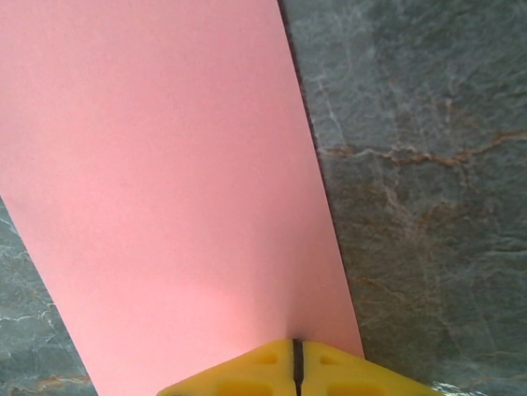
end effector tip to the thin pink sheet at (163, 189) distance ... 54mm
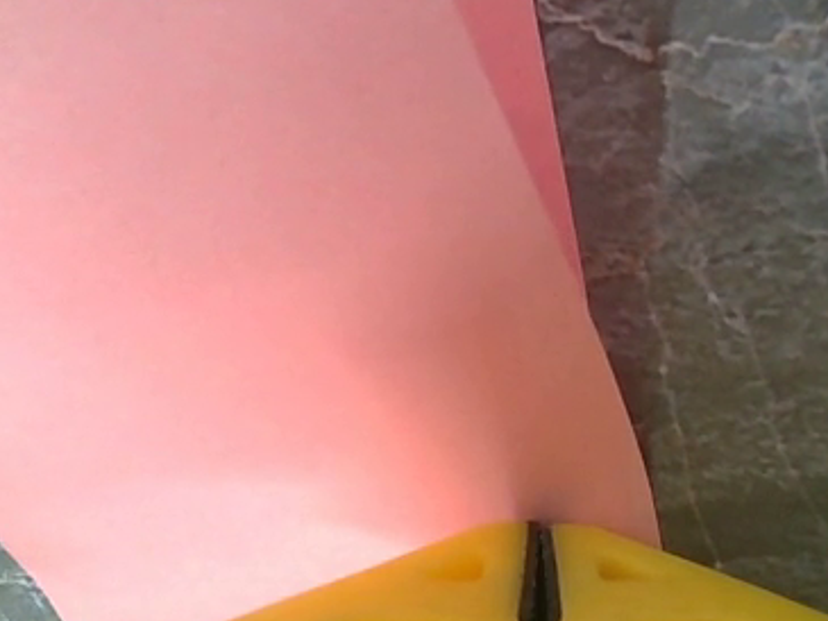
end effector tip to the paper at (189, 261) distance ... 50mm
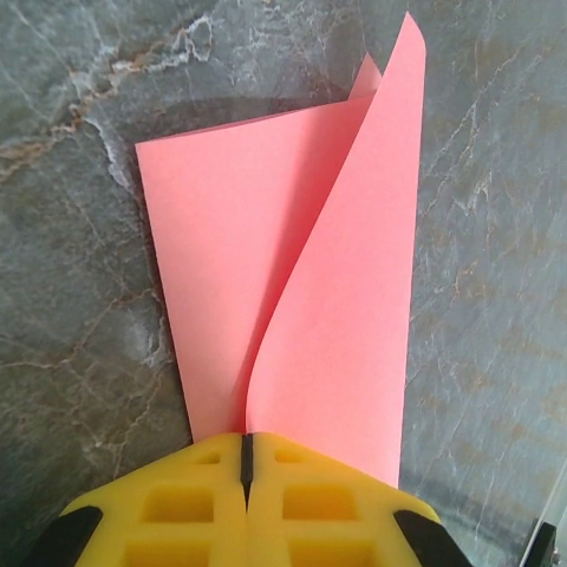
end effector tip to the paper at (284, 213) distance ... 49mm
